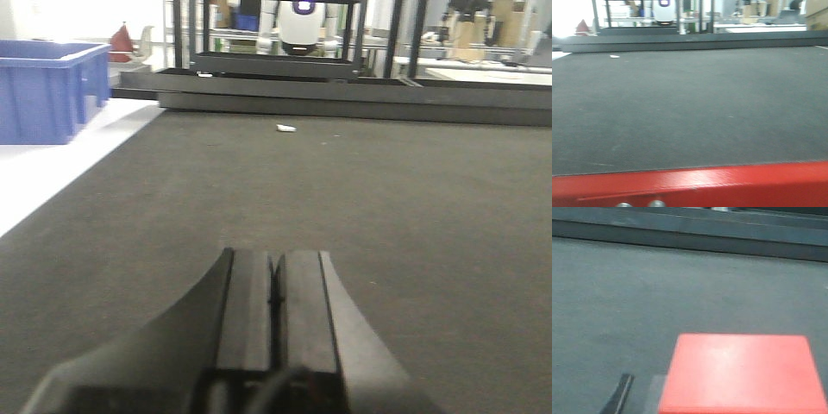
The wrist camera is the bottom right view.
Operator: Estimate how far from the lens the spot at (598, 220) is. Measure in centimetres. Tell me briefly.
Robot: Along the camera's viewing axis, the spot at (598, 220) is 106.6 cm out.
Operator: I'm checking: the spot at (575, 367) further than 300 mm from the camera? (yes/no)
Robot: yes
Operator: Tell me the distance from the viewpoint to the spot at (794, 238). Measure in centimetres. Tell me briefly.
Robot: The range from the camera to the spot at (794, 238) is 102.8 cm.
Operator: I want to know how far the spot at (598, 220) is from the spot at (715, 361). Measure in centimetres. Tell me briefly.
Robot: The spot at (598, 220) and the spot at (715, 361) are 100.9 cm apart.
